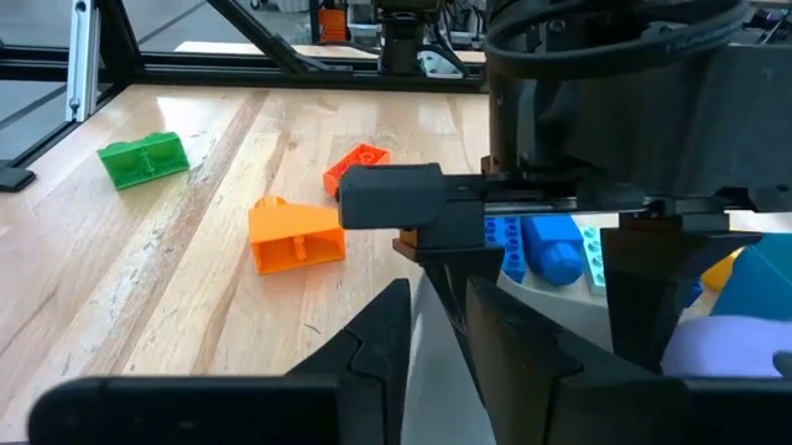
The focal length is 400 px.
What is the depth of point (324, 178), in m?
0.34
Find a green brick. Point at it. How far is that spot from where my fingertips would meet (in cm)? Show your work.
Where the fingertips would meet: pixel (436, 292), depth ~ 10.9 cm
Green brick: pixel (139, 161), depth ~ 34.8 cm
Forward = object depth - fingertip depth = 34.8 - 10.9 = 23.9 cm
Right of the fingertips ~ -23.8 cm
Down from the fingertips ~ -7.4 cm
Distance = sqrt(forward**2 + right**2 + down**2) = sqrt(23.9**2 + (-23.8)**2 + (-7.4)**2) = 34.5 cm
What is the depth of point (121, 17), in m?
0.48
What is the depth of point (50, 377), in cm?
21.7
